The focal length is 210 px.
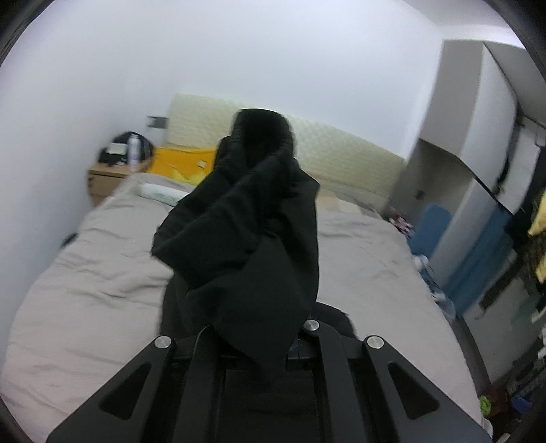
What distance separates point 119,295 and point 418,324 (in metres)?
1.12

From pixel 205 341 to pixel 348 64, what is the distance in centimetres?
164.2

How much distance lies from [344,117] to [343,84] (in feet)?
0.81

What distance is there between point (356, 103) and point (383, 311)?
4.358 ft

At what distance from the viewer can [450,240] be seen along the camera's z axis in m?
1.27

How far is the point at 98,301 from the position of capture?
0.43 meters

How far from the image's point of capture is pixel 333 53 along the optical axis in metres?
1.02

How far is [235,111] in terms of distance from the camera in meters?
1.18

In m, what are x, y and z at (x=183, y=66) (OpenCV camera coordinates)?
(-0.573, -1.090, 1.022)

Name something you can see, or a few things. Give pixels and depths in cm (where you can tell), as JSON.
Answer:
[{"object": "sleeve", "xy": [245, 245]}, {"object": "bedside table", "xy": [106, 177], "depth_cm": 101.4}]

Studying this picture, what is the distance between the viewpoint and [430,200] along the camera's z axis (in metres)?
1.47

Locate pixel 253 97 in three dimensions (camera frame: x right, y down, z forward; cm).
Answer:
(-10.2, -85.3, 118.9)

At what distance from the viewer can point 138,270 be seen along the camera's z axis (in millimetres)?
558

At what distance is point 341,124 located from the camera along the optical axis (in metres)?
1.30

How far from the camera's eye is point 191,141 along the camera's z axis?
1.25 meters

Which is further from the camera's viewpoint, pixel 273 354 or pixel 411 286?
pixel 411 286

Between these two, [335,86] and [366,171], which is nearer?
[335,86]
